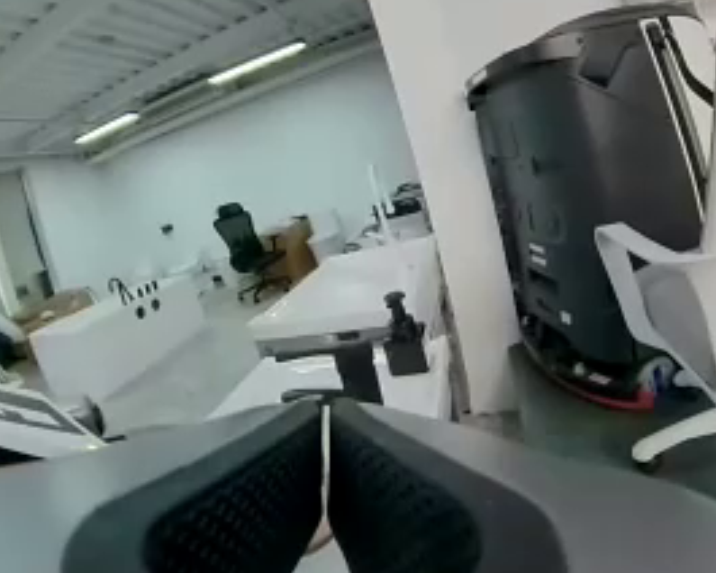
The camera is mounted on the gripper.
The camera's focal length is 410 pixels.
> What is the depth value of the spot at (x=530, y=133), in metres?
approximately 1.05m
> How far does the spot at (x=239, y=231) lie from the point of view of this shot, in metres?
approximately 4.62m
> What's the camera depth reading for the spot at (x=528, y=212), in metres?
approximately 1.20m
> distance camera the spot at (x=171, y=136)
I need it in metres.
approximately 4.93m
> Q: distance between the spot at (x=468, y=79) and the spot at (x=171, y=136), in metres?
approximately 4.87m
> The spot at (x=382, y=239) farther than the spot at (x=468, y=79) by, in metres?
approximately 0.68m
